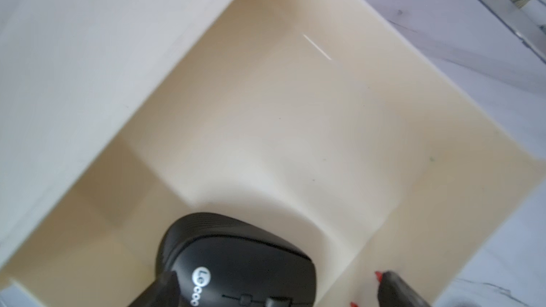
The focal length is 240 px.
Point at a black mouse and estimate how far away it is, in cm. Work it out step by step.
Location: (247, 277)
Edge pixels: (157, 258), (314, 300)
Apparent size = sqrt((314 - 157)^2 + (300 - 258)^2) = 163 px
Real size: about 10.0 cm
Distance = focal length * real size / apparent size = 240 * 10.0 / 163 = 14.7 cm
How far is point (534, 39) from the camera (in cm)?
31.0
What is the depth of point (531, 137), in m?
0.290
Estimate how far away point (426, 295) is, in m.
0.109
